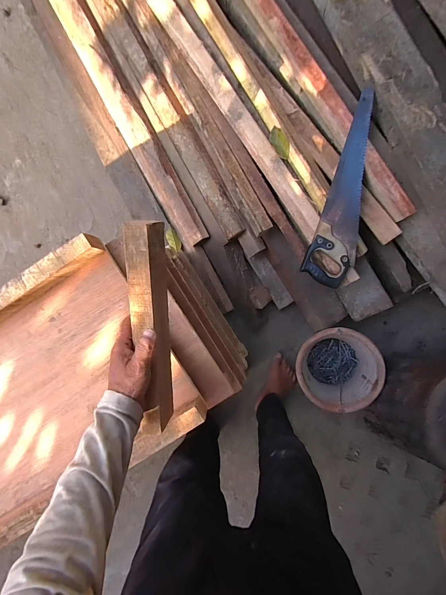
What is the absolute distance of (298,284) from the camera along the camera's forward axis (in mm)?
926

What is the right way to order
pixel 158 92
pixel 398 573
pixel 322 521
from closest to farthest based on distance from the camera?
pixel 322 521 → pixel 158 92 → pixel 398 573

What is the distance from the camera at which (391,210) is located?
2.549ft

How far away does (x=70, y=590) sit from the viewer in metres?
0.29

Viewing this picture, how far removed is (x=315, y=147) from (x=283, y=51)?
264 millimetres

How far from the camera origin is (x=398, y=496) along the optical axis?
1.07m

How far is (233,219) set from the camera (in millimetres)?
917

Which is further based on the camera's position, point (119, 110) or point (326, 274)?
point (119, 110)

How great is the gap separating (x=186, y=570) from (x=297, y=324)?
76.1 centimetres

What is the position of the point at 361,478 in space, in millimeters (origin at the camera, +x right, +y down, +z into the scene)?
(500, 652, 1064)

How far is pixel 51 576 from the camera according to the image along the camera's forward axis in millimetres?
286

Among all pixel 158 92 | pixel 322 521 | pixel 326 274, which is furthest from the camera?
pixel 158 92

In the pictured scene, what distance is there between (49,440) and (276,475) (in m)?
0.48

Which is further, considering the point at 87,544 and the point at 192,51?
the point at 192,51

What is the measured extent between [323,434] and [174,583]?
776mm

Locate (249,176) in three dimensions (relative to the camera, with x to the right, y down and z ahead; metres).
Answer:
(0.075, -0.349, 0.850)

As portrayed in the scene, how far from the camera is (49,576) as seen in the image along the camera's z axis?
0.28 metres

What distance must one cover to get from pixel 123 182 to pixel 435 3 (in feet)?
3.12

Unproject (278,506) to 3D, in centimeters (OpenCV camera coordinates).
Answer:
(10.6, 39.5, 55.7)

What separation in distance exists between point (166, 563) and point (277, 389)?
2.191 ft

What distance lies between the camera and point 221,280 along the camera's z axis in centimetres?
103.8

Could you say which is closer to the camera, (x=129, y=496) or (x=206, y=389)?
(x=206, y=389)

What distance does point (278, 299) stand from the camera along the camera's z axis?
3.387 feet
